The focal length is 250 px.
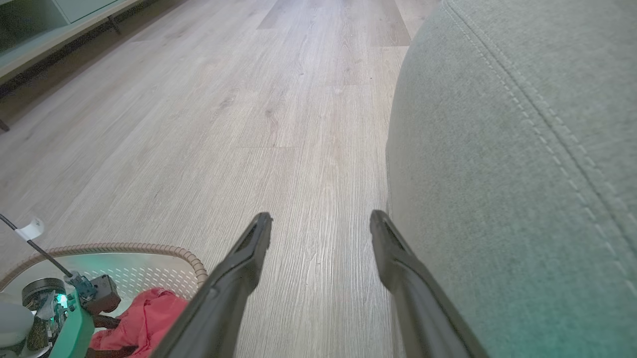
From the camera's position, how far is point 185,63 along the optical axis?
3.436 ft

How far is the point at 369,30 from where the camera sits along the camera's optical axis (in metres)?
1.097

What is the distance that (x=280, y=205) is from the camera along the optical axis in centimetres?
51.3

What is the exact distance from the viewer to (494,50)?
15.8 cm

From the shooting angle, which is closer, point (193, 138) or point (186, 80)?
point (193, 138)

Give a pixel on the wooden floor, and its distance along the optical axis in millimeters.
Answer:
[249, 125], 711 millimeters

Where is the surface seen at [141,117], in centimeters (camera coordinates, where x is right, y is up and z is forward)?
(-57.5, 20.3, 79.6)

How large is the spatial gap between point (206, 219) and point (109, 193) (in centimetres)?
29.2

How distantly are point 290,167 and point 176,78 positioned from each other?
28.56 inches

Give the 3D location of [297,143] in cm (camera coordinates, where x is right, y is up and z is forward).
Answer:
(-5.2, 9.3, 63.8)

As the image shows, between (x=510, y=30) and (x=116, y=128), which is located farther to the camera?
(x=116, y=128)

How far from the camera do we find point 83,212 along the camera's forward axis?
55.6 cm

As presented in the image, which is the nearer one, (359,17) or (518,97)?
(518,97)

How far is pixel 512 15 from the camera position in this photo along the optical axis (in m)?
0.159

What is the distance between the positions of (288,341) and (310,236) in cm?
16.8

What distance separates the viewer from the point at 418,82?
10.14 inches

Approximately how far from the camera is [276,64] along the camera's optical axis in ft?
3.136

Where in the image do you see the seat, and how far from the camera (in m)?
(523, 148), 0.112 m

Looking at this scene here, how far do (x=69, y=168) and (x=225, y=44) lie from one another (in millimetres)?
811
